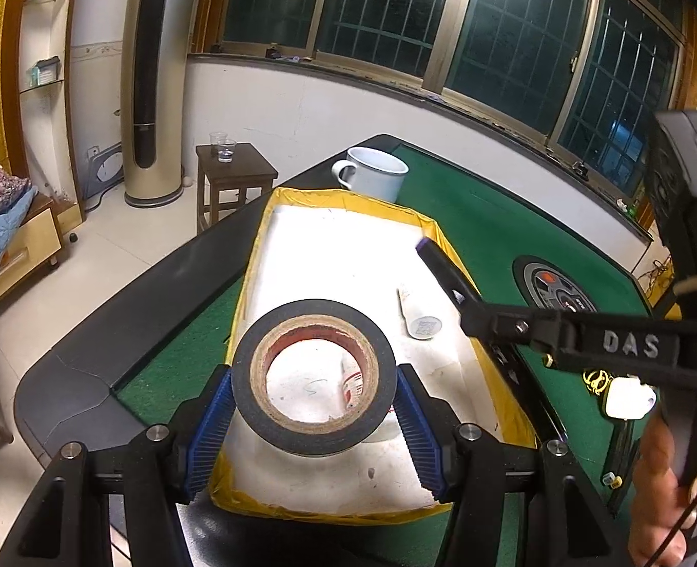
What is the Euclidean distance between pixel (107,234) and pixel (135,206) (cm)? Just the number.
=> 28.7
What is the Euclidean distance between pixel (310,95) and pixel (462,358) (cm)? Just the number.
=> 144.7
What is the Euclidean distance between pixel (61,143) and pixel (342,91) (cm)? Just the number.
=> 141.0
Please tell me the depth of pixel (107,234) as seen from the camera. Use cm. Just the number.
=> 122.4
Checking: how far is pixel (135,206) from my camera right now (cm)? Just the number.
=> 144.0
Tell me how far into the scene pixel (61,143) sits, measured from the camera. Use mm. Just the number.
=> 939
